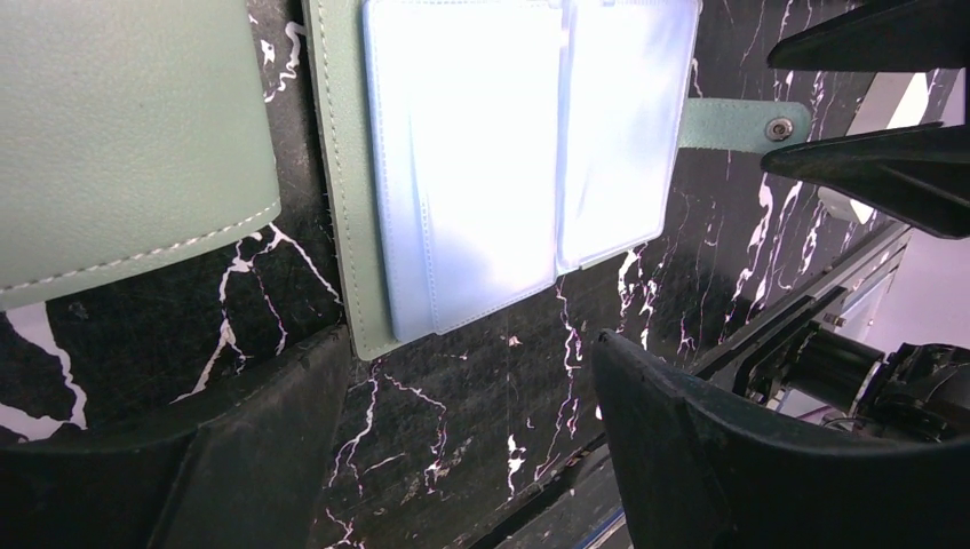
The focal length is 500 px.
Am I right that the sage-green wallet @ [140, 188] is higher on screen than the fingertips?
yes
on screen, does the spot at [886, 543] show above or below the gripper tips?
below
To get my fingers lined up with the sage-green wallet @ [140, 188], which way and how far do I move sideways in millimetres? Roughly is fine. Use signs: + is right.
-53
